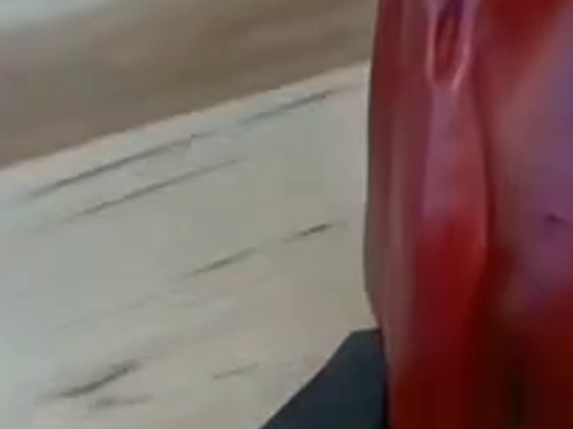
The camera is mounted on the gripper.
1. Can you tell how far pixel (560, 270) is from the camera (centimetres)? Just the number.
7.0
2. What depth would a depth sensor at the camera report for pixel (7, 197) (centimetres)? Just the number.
14.4
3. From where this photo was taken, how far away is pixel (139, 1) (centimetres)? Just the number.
13.8
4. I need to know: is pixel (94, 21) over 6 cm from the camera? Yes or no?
yes
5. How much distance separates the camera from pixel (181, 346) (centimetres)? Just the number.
15.1
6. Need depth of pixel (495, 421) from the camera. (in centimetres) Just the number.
7.3
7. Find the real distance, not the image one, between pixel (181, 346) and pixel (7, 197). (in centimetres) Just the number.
3.5
